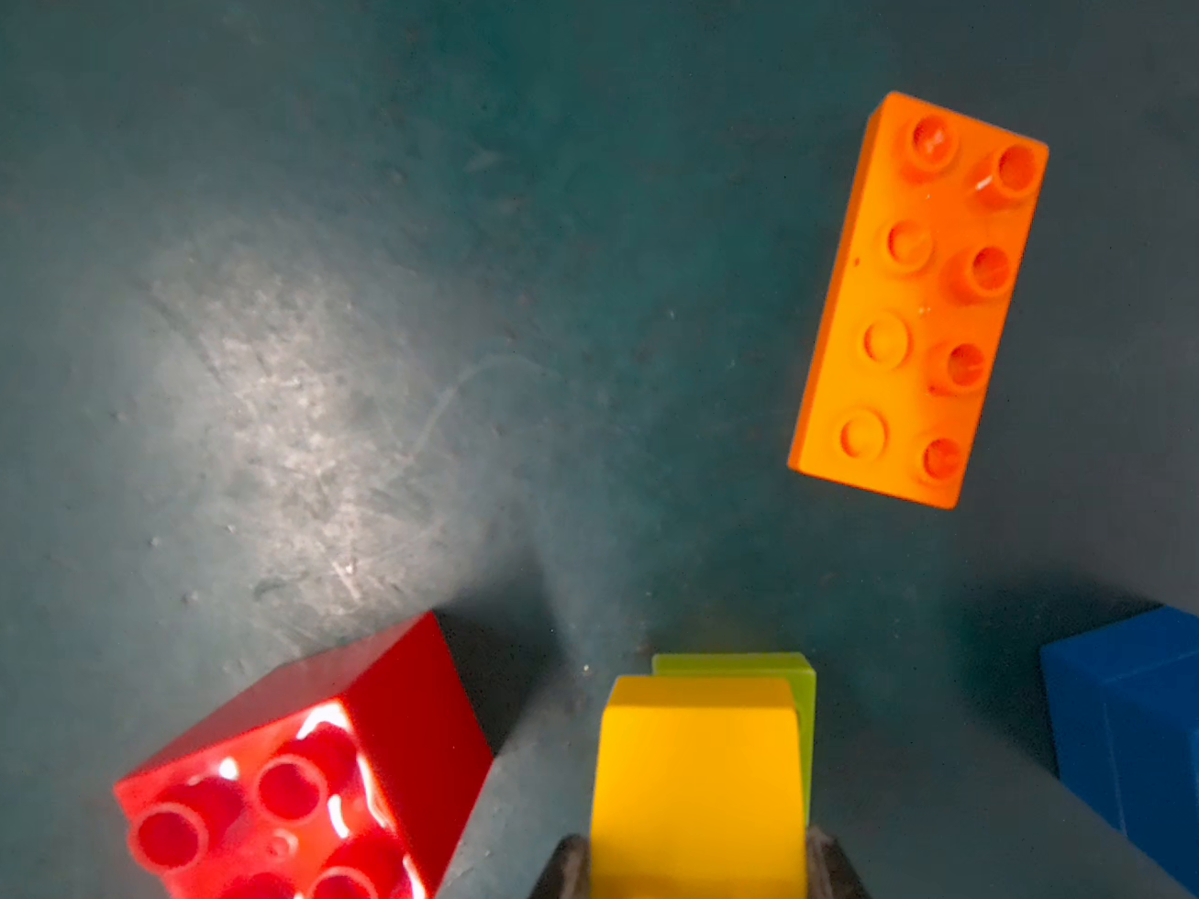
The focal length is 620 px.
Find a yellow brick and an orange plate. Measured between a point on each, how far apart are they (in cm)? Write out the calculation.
Yellow brick: at (700, 857), depth ≈ 9.1 cm
Orange plate: at (945, 187), depth ≈ 10.9 cm
Difference across the image ≈ 11.0 cm
Depth difference = 10.9 - 9.1 = 1.8 cm
Total distance = √(difference across the image² + depth difference²) = √(11.0² + 1.8²) = 11.1 cm
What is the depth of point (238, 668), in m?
0.120
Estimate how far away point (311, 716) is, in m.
0.082
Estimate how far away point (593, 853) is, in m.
0.091
